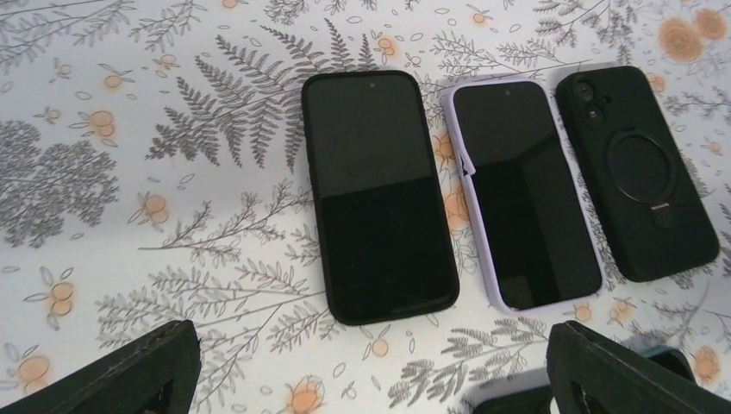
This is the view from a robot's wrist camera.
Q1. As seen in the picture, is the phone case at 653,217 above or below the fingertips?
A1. The phone case at 653,217 appears above the fingertips in the picture.

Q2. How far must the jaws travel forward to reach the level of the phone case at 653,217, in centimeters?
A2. Approximately 15.3 centimeters.

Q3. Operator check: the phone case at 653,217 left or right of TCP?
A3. The phone case at 653,217? right.

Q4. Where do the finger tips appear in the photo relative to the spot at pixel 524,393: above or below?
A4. In the photo, the finger tips are above the spot at pixel 524,393.

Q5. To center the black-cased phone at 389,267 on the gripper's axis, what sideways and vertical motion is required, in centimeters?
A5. Go 0.9 centimeters to the right and 4.9 centimeters down.

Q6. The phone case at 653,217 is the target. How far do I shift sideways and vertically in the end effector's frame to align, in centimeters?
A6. The in-plane displacement from the gripper axis to the phone case at 653,217 amounts to 19.0 centimeters to the right and 4.1 centimeters down.

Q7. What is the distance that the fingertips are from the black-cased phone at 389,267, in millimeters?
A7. 116 millimeters away.

